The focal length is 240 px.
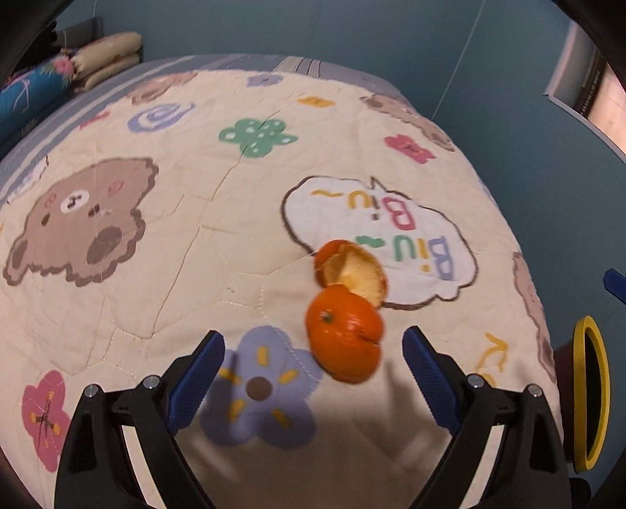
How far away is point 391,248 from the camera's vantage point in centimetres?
19.8

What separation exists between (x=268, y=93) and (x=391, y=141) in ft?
0.766

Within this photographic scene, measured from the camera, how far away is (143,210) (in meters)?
0.175

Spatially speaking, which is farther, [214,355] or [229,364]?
[229,364]

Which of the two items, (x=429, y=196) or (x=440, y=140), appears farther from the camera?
(x=440, y=140)

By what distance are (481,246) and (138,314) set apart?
0.329 m

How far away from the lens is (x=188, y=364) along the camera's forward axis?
7.9 centimetres

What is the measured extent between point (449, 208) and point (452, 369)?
0.236m

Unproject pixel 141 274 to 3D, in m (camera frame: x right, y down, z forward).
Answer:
(-0.127, 0.006, 0.145)

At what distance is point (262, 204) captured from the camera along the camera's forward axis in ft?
0.663

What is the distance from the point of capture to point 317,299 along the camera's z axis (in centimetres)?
14.3

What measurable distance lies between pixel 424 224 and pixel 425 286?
0.244 ft

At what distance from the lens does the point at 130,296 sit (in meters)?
0.134

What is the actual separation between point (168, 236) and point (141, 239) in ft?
0.087

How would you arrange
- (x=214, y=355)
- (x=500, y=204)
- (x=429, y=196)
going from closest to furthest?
(x=214, y=355), (x=429, y=196), (x=500, y=204)

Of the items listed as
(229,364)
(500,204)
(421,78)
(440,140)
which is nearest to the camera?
(229,364)

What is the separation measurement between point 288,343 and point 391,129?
36.7 centimetres

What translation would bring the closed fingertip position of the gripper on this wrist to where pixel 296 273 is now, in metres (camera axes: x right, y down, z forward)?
(-0.012, -0.029, 0.042)

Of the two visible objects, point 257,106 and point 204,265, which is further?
point 257,106

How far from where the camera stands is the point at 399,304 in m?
0.172

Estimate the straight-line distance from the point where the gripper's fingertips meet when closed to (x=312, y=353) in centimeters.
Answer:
2.3

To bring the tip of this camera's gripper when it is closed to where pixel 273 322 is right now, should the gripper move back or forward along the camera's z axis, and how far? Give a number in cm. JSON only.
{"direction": "forward", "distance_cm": 2.0}

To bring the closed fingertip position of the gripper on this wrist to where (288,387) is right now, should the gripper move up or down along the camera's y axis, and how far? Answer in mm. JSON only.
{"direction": "down", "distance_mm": 36}

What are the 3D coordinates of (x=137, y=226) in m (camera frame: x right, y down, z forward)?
(-0.152, -0.034, 0.165)

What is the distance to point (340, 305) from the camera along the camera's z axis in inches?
5.27

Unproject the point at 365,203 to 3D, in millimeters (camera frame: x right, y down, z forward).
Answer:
(51, -61, 223)

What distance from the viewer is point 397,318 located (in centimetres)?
16.5
